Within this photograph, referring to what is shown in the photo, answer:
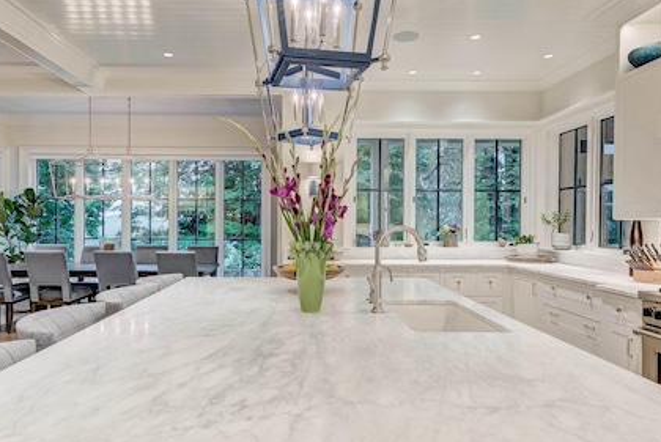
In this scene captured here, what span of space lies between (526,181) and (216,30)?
3.62 metres

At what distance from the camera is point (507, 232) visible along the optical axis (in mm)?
5725

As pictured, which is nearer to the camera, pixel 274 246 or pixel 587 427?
pixel 587 427

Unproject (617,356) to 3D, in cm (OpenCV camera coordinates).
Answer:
(182, 86, 327)

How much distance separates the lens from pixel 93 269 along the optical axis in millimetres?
5729

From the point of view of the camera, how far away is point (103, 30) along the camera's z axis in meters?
4.13

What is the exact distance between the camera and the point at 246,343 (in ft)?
4.89

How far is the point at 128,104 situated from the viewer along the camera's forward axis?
716 cm

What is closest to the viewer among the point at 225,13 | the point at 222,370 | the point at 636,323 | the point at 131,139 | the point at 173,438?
the point at 173,438

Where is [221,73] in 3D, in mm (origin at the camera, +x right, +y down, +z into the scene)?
(-1165, -1563, 5356)

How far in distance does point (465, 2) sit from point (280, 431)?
3.50m

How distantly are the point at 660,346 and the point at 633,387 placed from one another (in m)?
1.94

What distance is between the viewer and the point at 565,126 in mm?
5116

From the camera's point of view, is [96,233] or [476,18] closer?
[476,18]

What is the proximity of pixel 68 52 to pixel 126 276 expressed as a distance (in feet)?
7.35

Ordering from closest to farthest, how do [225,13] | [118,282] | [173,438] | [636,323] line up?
[173,438] → [636,323] → [225,13] → [118,282]

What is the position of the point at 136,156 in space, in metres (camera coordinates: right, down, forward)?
(-3.00, -0.99, 7.72)

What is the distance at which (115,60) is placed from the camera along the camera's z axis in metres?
4.94

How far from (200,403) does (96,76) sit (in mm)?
5112

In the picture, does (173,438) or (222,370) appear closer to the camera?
(173,438)

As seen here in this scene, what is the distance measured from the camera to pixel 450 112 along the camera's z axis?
5609 mm

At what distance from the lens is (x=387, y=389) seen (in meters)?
1.08

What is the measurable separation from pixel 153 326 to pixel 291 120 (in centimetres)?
392
